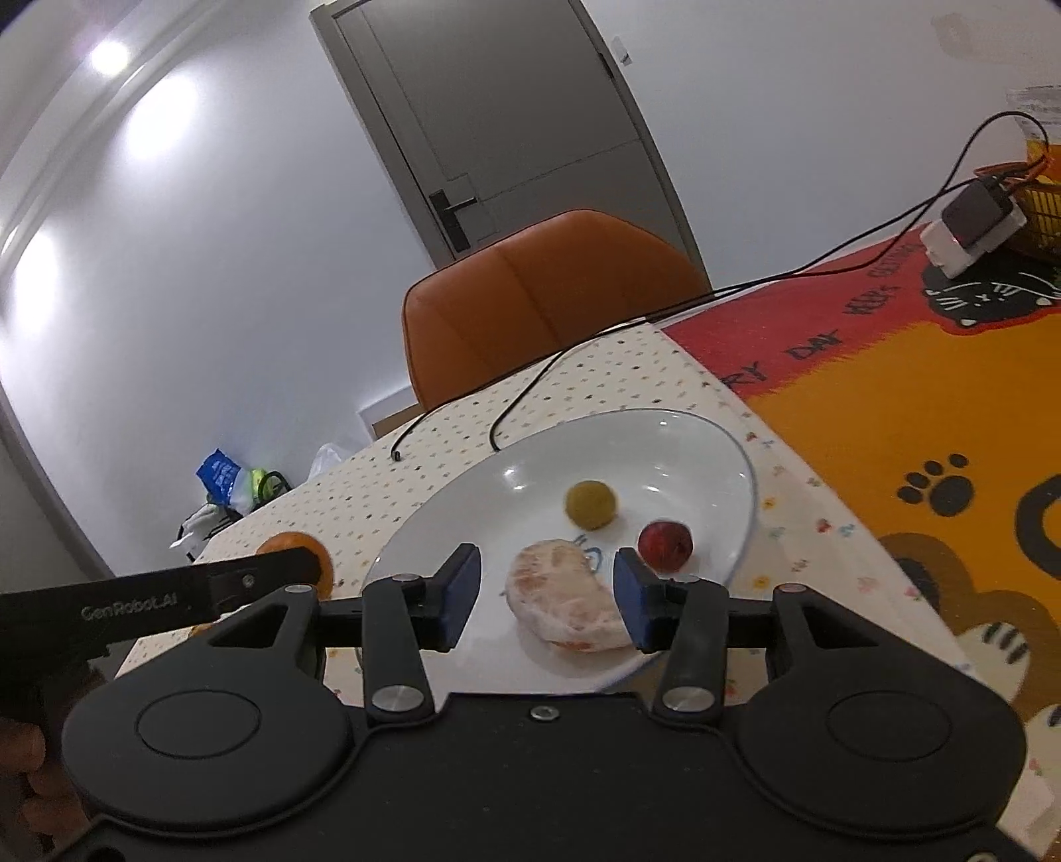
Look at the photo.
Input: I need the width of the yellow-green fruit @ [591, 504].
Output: 2.7 centimeters
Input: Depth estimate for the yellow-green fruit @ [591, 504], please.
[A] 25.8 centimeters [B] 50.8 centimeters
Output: [A] 25.8 centimeters
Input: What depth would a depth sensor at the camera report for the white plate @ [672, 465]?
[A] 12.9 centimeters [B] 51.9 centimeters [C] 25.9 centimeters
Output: [C] 25.9 centimeters
